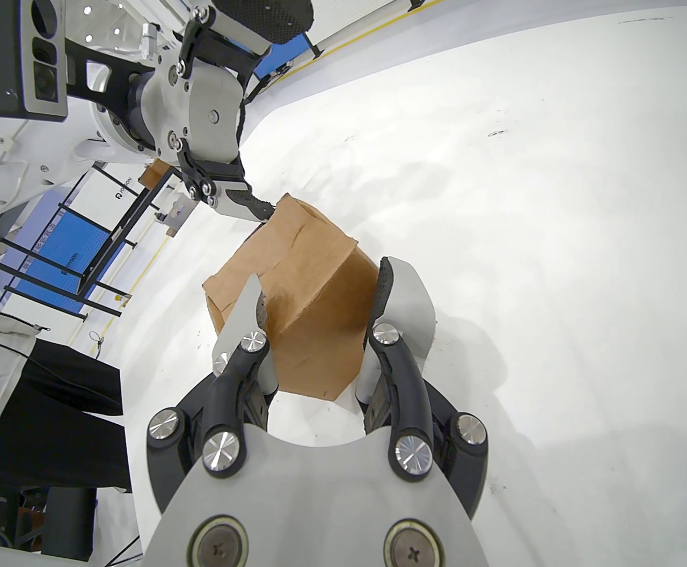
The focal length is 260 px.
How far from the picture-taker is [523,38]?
206mm

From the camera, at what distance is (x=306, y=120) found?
0.422m

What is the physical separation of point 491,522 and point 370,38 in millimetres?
3104

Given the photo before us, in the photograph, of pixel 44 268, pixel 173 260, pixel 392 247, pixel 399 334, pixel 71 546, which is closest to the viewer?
pixel 399 334

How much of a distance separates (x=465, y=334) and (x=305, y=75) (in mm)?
3497

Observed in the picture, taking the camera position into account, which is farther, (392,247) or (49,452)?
(49,452)

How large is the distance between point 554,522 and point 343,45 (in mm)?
3432

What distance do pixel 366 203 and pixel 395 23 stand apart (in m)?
2.819

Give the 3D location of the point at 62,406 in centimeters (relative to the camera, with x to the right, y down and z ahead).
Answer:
(-61.9, 29.8, 58.8)

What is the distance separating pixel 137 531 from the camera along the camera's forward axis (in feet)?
3.525

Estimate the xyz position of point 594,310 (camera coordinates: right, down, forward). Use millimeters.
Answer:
(125, 13, 106)

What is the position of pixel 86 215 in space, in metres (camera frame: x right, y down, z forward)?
(-2.763, -0.779, 2.928)

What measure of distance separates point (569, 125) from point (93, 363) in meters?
1.053

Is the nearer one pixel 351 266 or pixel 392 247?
pixel 351 266

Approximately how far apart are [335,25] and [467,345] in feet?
11.411

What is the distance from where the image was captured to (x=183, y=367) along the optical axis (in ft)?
0.973

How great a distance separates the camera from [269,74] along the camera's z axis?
328.5 cm

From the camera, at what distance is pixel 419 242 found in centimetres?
18.3

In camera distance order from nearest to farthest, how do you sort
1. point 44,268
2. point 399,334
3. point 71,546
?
point 399,334
point 71,546
point 44,268

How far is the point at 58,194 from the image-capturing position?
9.084ft

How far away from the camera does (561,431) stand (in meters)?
0.097

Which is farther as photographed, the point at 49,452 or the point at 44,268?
the point at 44,268

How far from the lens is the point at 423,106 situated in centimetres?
25.0
